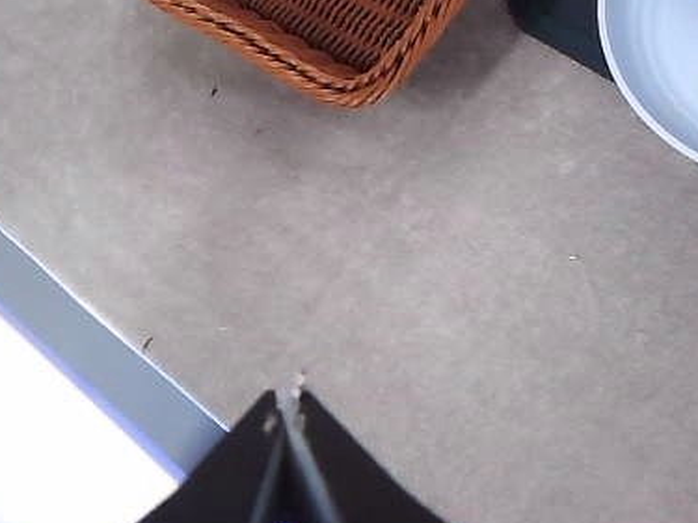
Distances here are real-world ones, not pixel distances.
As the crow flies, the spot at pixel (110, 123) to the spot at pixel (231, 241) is one hundred twenty-three millimetres.
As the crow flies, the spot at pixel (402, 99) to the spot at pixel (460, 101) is thirty-two millimetres.
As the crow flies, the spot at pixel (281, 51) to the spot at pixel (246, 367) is one hundred sixty-nine millimetres.
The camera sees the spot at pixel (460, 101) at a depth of four hundred fifty-one millimetres.
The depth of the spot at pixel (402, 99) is four hundred sixty-two millimetres.
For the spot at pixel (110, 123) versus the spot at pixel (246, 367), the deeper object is the spot at pixel (110, 123).
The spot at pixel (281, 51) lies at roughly four hundred seventeen millimetres from the camera.
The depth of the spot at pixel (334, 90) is four hundred five millimetres.
